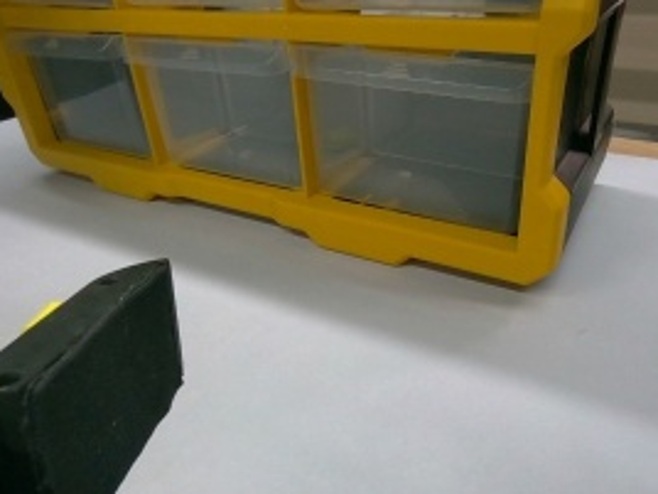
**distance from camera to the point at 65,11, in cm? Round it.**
34 centimeters

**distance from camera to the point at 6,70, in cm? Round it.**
39 centimeters

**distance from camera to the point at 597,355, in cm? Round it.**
20 centimeters

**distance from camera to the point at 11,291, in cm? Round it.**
29 centimeters

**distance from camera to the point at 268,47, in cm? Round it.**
26 centimeters

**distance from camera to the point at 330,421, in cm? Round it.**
19 centimeters

